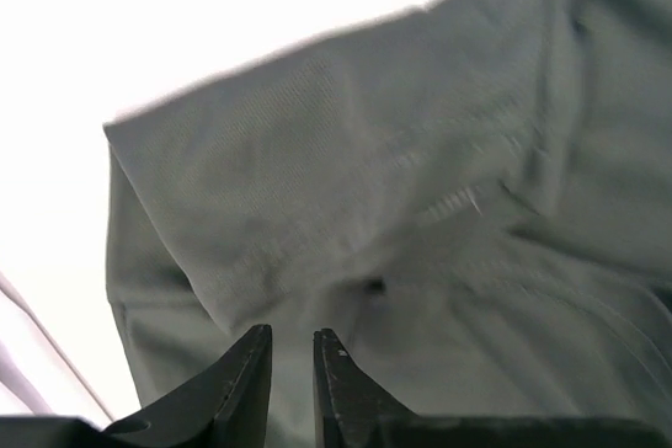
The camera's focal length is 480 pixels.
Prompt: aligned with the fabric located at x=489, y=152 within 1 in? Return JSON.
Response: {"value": false}

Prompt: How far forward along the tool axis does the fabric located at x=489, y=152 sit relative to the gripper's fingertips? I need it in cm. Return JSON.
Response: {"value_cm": 3.3}

